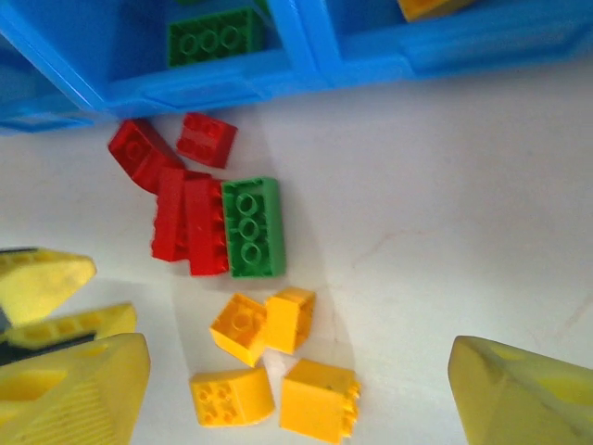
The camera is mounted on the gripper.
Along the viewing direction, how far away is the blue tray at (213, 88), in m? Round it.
0.21 m
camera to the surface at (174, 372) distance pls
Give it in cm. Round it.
29 cm
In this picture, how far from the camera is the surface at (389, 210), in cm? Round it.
22 cm
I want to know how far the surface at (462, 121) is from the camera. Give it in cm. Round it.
20 cm
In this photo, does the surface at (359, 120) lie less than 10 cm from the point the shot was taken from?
no
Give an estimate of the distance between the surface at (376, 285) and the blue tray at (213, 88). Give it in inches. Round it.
6 in
